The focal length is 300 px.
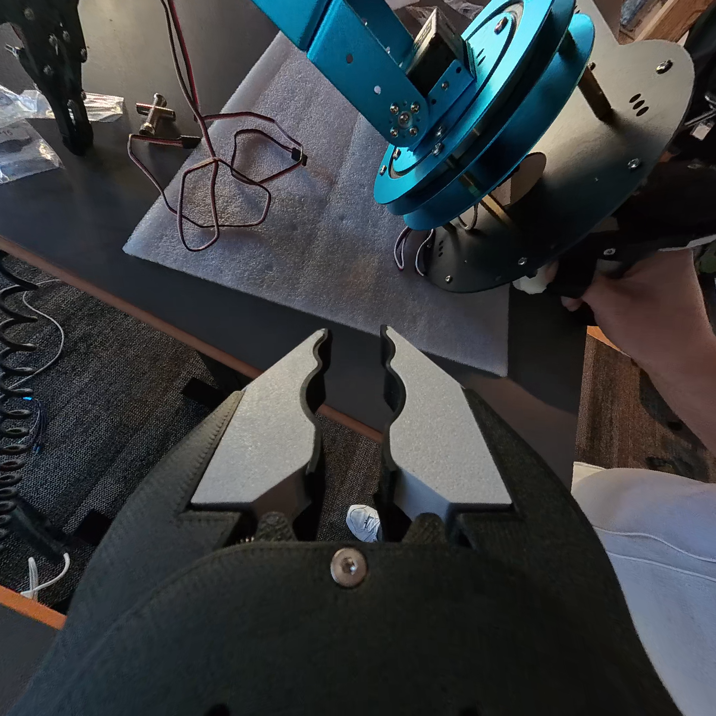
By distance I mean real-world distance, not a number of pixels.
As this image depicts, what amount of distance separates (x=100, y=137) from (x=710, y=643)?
0.495 meters

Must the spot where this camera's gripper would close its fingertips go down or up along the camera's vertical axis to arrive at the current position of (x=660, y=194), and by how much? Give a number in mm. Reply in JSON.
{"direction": "up", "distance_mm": 88}

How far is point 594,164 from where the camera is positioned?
149mm

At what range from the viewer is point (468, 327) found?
23.8 cm

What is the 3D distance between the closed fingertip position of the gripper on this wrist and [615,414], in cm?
201.9

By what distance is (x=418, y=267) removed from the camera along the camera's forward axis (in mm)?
248

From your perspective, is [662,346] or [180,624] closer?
[180,624]

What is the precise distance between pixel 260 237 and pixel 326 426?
107.3 cm

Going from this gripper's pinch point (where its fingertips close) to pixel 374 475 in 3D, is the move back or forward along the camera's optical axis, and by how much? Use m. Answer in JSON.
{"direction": "forward", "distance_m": 1.054}

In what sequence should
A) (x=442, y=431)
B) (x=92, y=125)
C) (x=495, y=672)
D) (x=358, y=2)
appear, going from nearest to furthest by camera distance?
(x=495, y=672), (x=442, y=431), (x=358, y=2), (x=92, y=125)

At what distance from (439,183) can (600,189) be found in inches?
2.94

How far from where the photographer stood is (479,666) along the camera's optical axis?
0.040 m

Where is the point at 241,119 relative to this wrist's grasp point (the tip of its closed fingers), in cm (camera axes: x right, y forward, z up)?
(-10.0, 10.4, 19.0)

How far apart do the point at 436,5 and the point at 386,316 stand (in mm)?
544

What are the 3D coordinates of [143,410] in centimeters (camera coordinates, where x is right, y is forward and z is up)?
(-77.4, 108.6, -18.9)

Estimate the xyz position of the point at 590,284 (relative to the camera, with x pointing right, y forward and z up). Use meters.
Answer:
(0.166, 0.215, 0.052)

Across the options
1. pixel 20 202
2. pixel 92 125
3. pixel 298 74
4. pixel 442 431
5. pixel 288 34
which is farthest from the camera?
pixel 298 74

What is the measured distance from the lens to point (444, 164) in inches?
5.85

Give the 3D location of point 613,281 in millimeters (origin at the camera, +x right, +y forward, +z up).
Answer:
(190, 224, 57)

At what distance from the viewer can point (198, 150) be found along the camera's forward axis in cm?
23.6

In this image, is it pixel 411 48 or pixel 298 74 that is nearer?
pixel 411 48

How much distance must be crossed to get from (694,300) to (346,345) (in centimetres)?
24.0

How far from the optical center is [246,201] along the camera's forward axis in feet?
0.752

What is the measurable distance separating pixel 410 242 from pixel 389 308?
0.069 m

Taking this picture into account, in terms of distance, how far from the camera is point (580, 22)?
13.9cm

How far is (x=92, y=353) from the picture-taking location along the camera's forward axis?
111.0cm

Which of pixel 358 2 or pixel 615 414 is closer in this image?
pixel 358 2
